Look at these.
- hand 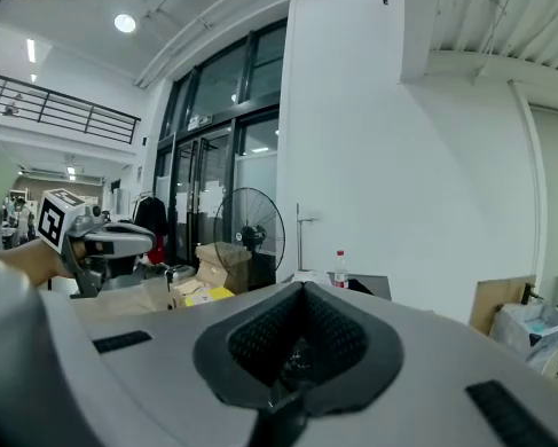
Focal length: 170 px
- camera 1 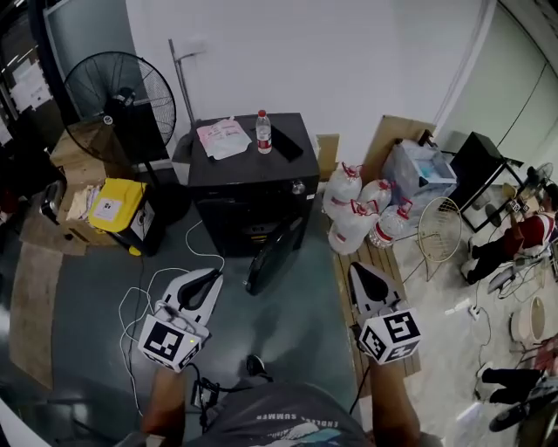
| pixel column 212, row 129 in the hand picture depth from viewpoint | 2.49 m |
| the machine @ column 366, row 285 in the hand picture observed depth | 0.85 m |
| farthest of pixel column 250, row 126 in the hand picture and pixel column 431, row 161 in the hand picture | Pixel column 250, row 126 in the hand picture |
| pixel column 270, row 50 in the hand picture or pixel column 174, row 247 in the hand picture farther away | Pixel column 174, row 247 in the hand picture |
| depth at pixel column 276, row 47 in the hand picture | 1.97 m |
